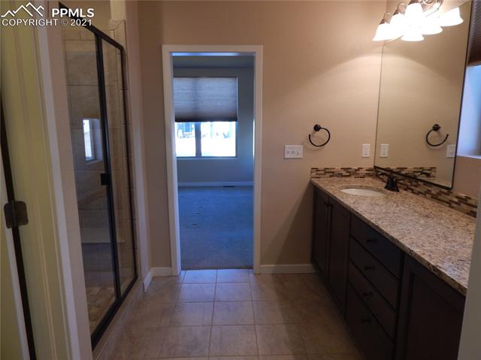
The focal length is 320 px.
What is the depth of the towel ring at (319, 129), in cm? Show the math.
Edge pixels: (325, 127), (314, 147)
Actual span ~ 19.9 cm
Apparent span = sqrt((325 - 314)**2 + (147 - 127)**2) = 23 px
Depth = focal length * actual span / apparent span = 320 * 19.9 / 23 = 276.9 cm
